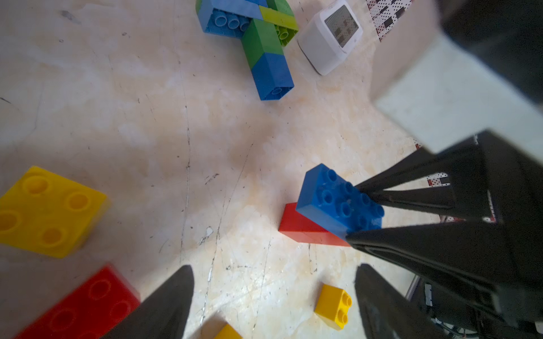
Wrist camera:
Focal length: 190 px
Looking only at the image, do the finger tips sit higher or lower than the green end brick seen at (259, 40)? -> lower
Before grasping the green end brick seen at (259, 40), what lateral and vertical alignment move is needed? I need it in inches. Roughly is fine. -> left 1 / up 4
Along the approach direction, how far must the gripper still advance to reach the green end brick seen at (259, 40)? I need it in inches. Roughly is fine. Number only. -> 7
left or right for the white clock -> right
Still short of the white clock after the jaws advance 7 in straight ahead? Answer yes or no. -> yes
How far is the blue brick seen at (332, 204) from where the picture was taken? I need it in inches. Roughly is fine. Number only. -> 5
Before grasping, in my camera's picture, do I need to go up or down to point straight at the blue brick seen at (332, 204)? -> up
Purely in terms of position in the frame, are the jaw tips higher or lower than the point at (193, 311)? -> higher
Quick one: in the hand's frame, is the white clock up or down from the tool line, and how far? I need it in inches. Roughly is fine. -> up 5
